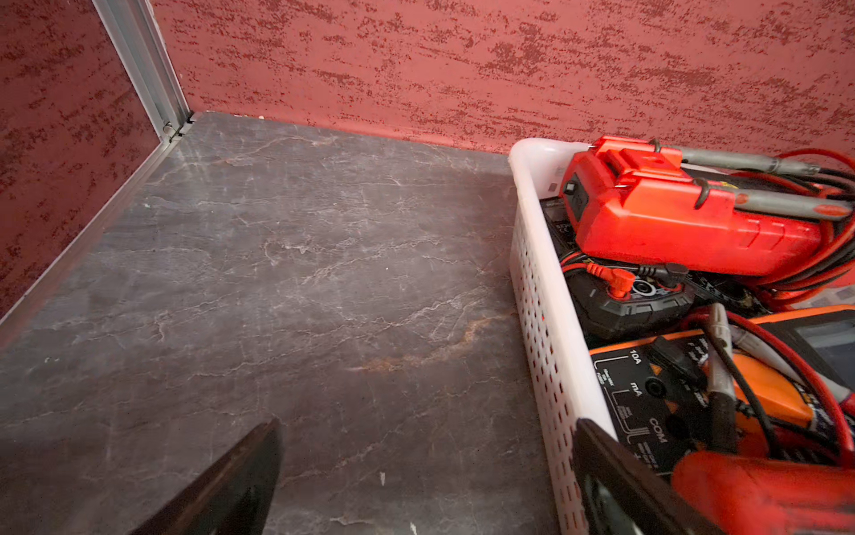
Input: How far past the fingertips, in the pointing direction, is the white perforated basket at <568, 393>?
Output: 0.025 meters
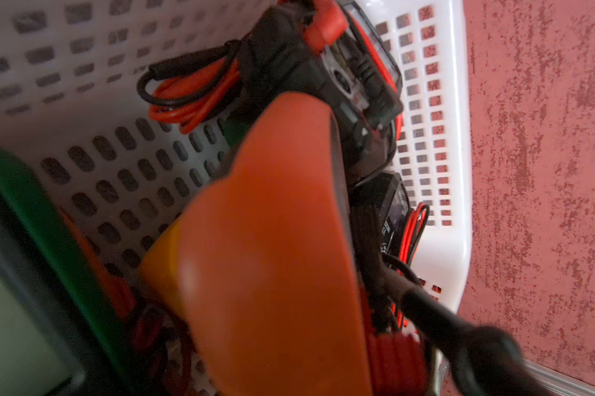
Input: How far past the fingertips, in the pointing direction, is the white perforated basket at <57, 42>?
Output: 0.024 meters
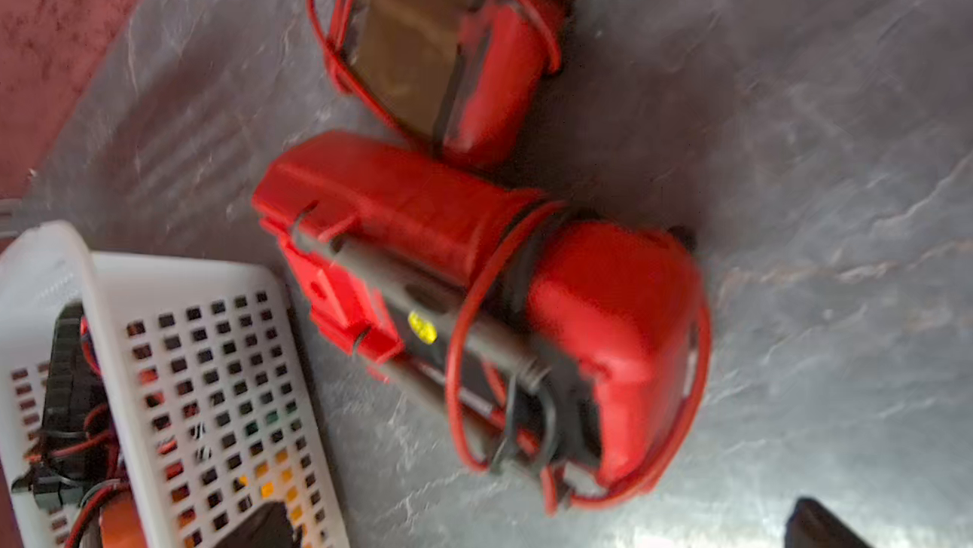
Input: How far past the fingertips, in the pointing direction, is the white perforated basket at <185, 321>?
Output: 0.146 meters
